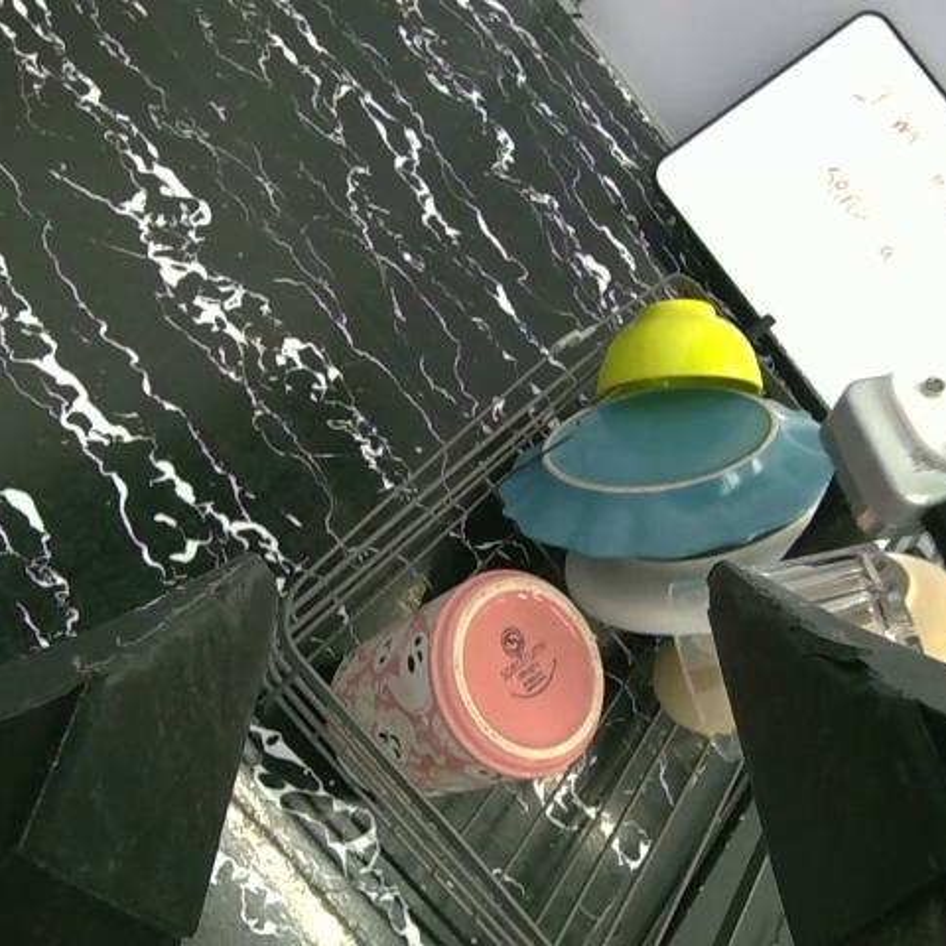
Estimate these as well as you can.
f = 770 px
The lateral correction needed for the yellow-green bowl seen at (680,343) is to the right.
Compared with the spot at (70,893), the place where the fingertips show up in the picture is higher.
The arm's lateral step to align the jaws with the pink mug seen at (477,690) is 0.009 m to the left.
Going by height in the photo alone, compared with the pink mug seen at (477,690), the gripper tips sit higher.
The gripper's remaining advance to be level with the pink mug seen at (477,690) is 0.050 m.
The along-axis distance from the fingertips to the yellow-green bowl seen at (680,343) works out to 0.306 m.
